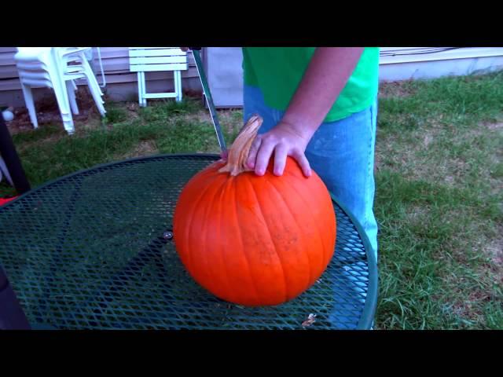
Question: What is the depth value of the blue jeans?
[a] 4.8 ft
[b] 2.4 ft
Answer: [a] 4.8 ft

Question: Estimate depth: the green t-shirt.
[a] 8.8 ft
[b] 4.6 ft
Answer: [b] 4.6 ft

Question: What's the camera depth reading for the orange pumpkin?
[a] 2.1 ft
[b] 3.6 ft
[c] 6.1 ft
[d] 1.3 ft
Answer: [b] 3.6 ft

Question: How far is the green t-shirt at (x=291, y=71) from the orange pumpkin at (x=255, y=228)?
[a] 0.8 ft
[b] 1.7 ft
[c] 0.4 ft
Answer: [b] 1.7 ft

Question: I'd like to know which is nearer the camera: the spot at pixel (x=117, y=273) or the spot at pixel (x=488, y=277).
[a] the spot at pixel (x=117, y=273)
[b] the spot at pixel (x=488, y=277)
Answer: [a] the spot at pixel (x=117, y=273)

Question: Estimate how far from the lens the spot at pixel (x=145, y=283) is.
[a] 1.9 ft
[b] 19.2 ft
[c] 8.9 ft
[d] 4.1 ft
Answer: [d] 4.1 ft

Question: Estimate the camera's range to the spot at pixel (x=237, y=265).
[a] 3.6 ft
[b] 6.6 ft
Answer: [a] 3.6 ft

